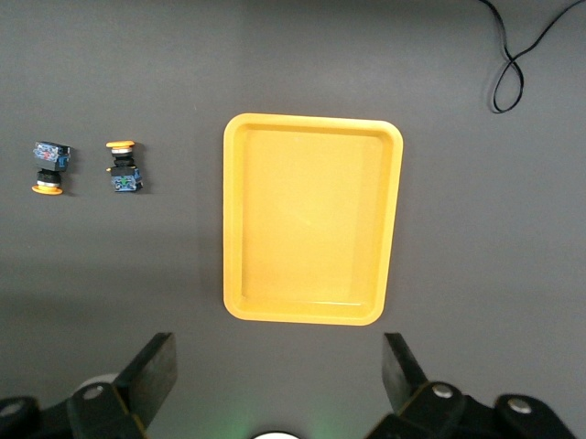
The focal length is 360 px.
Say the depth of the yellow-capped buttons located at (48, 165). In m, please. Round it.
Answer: That's 0.54 m.
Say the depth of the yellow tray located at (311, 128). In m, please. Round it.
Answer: That's 0.53 m.
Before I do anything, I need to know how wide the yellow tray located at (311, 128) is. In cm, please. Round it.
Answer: 26 cm wide.
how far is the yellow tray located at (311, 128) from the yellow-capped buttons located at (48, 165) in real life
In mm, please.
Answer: Roughly 408 mm.
